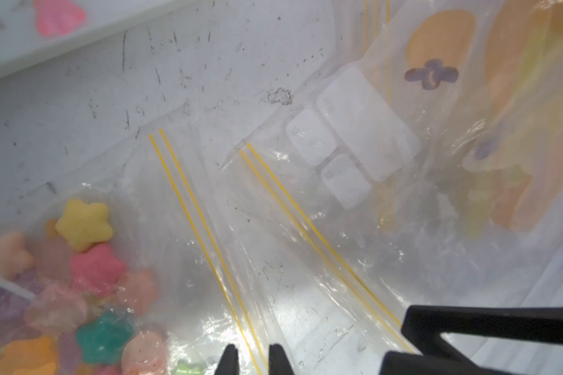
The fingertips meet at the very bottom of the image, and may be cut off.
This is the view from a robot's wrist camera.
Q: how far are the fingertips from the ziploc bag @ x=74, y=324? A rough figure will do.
~9 cm
